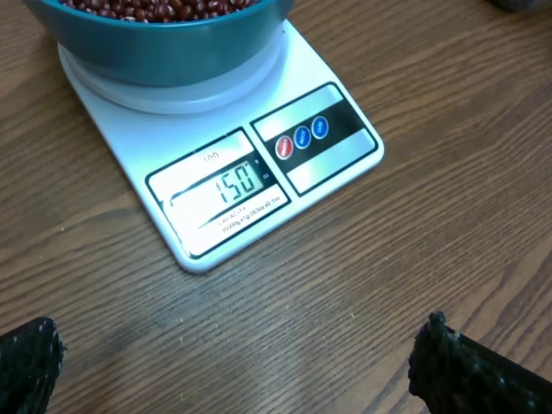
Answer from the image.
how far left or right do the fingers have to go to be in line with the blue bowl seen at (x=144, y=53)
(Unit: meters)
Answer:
0.044 to the left
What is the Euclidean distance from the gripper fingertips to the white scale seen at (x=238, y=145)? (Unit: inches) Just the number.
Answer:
5.9
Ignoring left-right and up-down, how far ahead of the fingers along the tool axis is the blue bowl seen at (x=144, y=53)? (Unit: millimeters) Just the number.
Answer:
108
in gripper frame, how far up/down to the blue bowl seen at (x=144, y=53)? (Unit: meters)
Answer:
0.061 up
